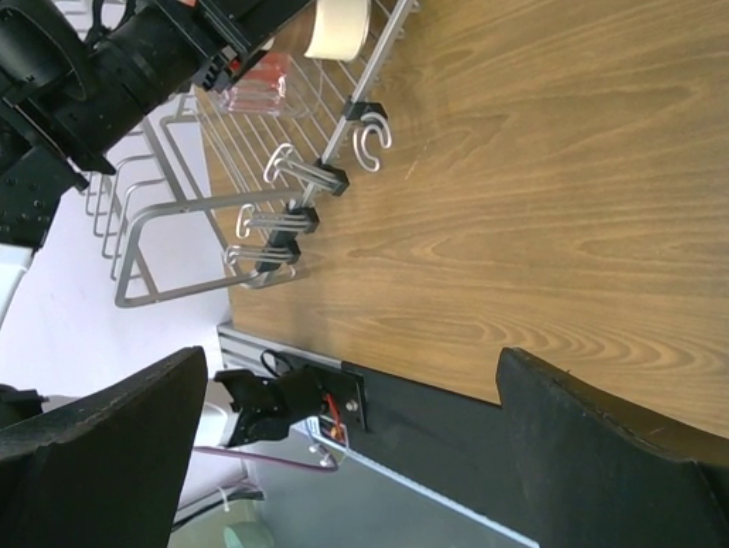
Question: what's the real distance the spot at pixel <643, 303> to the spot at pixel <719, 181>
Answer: 9.6 cm

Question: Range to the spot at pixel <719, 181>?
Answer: 33.7 cm

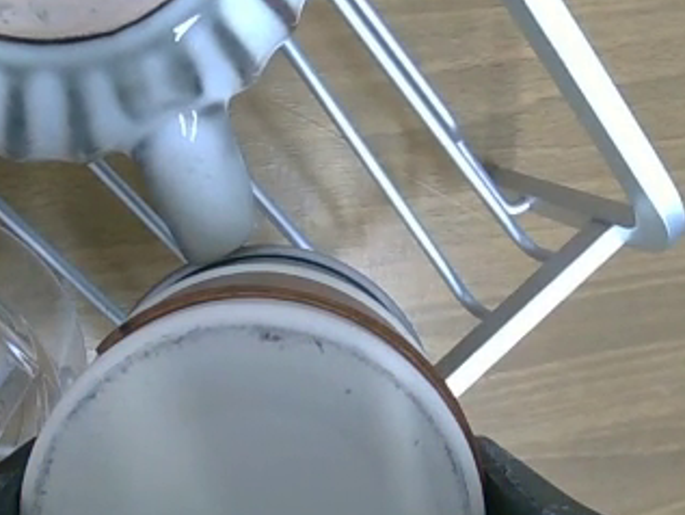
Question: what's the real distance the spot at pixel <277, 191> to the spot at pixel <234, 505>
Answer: 16.6 cm

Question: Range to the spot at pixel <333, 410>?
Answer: 11.3 cm

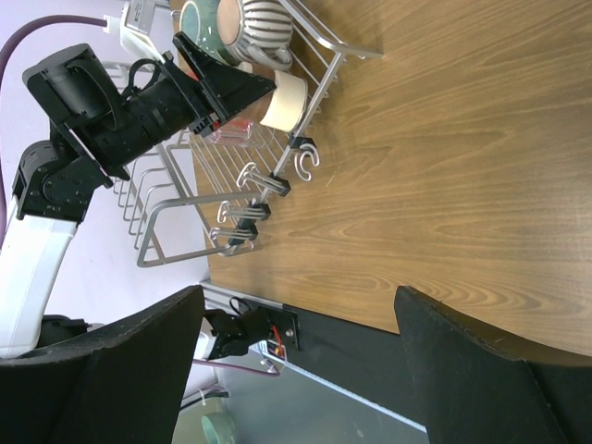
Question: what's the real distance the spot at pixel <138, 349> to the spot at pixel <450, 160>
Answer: 39.5 cm

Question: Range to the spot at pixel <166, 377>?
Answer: 10.8 cm

